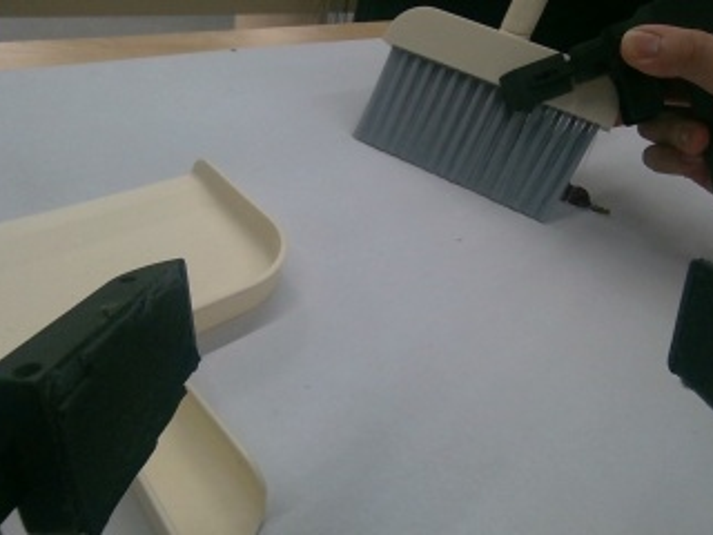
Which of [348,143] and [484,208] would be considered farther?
[348,143]

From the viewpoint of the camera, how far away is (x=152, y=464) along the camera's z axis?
155mm

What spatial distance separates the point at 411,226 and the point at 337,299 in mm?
77

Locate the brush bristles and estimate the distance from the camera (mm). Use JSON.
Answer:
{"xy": [471, 139], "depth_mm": 315}

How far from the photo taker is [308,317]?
212 millimetres

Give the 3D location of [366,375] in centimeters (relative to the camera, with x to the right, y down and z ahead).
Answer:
(0.4, 4.3, 19.4)

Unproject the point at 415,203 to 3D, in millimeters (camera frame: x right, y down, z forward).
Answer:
(37, -39, 296)

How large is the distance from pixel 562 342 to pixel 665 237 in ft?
0.52

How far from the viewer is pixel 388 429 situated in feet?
0.58

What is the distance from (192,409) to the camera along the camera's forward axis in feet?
0.55

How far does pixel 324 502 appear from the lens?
0.15 m

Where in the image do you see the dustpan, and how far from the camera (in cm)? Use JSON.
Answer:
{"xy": [76, 268], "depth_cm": 20.8}

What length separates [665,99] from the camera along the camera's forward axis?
0.26 metres

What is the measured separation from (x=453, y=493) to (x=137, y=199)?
0.20 meters

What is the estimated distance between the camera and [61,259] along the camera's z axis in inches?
8.27

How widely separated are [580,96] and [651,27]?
5.1cm

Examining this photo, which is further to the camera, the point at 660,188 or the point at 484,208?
the point at 660,188

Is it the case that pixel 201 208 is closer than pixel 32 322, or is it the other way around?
pixel 32 322

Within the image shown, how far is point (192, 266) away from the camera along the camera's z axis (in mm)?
220
